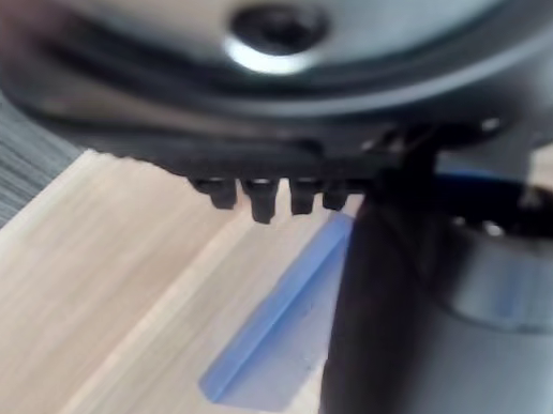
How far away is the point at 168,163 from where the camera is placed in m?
0.068

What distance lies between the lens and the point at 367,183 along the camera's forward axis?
0.060m

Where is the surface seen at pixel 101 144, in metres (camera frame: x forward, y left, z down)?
(0.090, 0.047, -0.016)

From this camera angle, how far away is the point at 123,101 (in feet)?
0.236

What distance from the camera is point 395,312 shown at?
0.049 meters

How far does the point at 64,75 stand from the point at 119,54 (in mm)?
16

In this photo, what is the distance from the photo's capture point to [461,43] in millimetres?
53

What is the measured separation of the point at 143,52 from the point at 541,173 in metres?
0.200

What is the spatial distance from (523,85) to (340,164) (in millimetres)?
39

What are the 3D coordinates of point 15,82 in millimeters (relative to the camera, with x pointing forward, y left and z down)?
(83, 64, -30)

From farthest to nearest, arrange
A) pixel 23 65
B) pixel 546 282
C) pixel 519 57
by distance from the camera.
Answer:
pixel 23 65, pixel 519 57, pixel 546 282

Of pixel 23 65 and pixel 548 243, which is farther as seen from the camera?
pixel 23 65

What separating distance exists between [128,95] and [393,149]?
2.19 inches

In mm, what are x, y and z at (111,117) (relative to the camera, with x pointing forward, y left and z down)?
(81, 39, -21)

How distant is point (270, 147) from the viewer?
5.7 centimetres

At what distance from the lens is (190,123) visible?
0.057m

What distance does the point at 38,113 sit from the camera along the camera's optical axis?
0.087 meters

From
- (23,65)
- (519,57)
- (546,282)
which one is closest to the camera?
(546,282)

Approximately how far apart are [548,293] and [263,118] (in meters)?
0.048

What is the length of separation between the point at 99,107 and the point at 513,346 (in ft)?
0.309

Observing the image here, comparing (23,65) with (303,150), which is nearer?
(303,150)

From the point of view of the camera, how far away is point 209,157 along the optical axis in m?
0.063

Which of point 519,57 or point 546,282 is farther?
point 519,57
